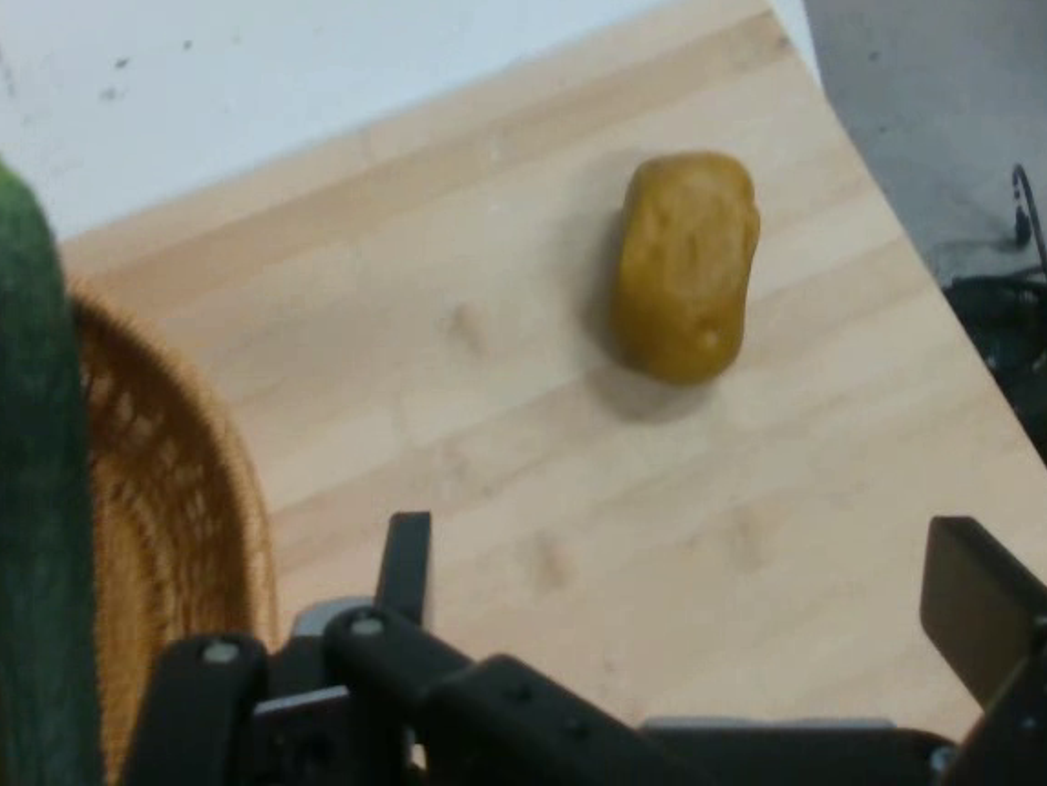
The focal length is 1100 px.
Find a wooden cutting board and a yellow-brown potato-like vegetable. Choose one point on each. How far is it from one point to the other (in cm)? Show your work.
Wooden cutting board: at (388, 293), depth ≈ 46.5 cm
Yellow-brown potato-like vegetable: at (693, 218), depth ≈ 42.7 cm
Gap across the image ≈ 12.4 cm
Depth gap = 46.5 − 42.7 = 3.8 cm
Straight-line distance = √(gap across the image² + depth gap²) = √(12.4² + 3.8²) = 13.0 cm
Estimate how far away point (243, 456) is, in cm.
36.2
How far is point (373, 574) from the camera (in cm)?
42.7
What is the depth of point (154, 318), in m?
0.457
